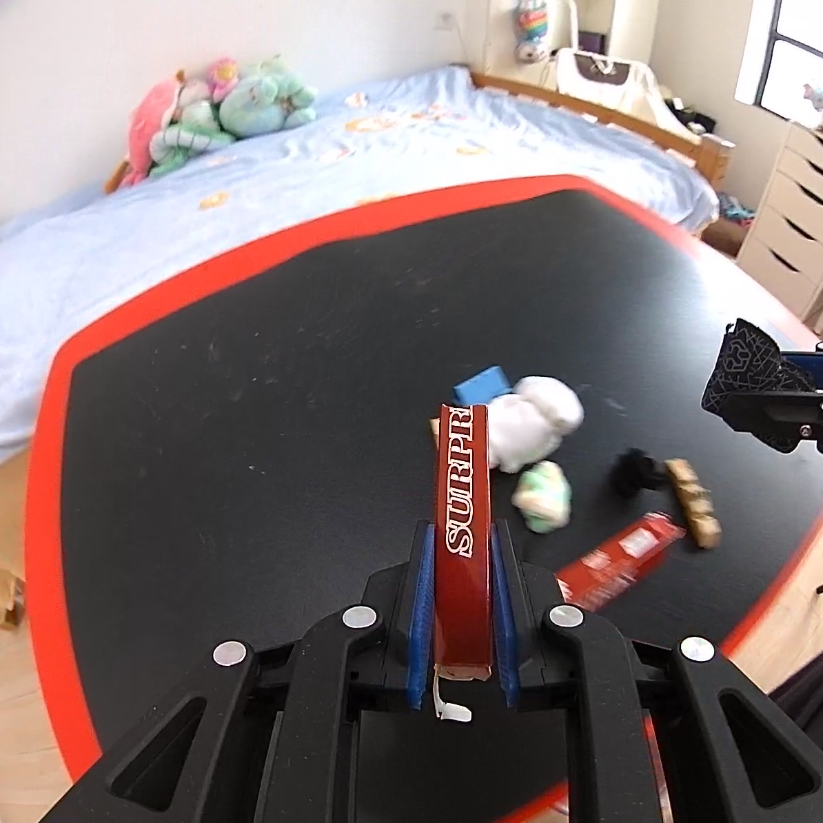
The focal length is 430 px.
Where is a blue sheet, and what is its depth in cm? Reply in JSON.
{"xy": [249, 194], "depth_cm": 62.3}
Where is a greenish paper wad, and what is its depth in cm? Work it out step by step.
Location: (542, 496)
Endpoints: (527, 468), (559, 528)
Size in the image = √((559 − 527)² + (528 − 468)²) = 68 px
Actual size ≈ 3.5 cm
Distance from the camera = focal length × actual size / size in the image = 430 × 3.5 / 68 = 22.1 cm
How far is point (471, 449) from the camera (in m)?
0.13
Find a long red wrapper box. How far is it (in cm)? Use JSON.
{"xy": [463, 517], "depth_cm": 11.7}
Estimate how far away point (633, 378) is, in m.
0.28
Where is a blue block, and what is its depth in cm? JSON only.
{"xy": [480, 382], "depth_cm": 25.7}
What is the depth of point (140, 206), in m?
0.66
